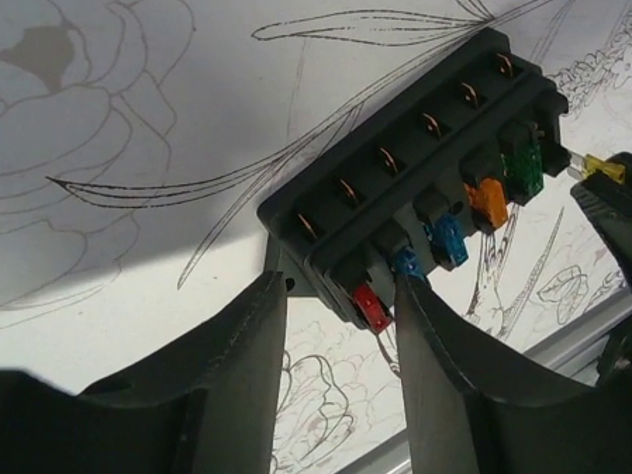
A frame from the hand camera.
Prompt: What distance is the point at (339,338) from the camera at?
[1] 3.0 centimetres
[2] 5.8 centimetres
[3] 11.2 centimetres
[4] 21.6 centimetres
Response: [4] 21.6 centimetres

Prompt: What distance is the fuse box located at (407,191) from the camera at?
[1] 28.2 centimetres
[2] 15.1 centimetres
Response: [2] 15.1 centimetres

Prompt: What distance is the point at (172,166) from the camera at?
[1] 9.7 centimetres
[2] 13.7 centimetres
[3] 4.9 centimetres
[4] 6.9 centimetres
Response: [2] 13.7 centimetres

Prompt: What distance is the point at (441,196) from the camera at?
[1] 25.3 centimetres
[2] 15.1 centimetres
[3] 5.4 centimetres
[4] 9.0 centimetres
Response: [2] 15.1 centimetres

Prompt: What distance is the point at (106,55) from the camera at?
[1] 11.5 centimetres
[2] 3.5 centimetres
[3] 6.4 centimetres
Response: [1] 11.5 centimetres

